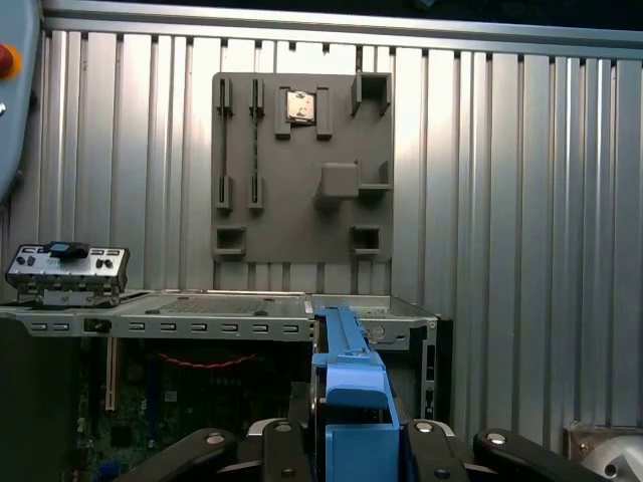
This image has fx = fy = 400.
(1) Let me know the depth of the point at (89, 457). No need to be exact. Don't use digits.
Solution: forty-three centimetres
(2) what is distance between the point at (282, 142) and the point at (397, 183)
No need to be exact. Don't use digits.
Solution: fourteen centimetres
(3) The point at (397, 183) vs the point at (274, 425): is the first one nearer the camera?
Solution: no
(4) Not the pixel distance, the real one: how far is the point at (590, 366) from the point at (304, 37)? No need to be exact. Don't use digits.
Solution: fifty-three centimetres
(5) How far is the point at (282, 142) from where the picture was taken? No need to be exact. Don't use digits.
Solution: forty-five centimetres
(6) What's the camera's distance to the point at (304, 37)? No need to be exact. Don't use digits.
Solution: forty-seven centimetres
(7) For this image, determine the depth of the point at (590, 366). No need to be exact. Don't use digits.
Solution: forty-eight centimetres
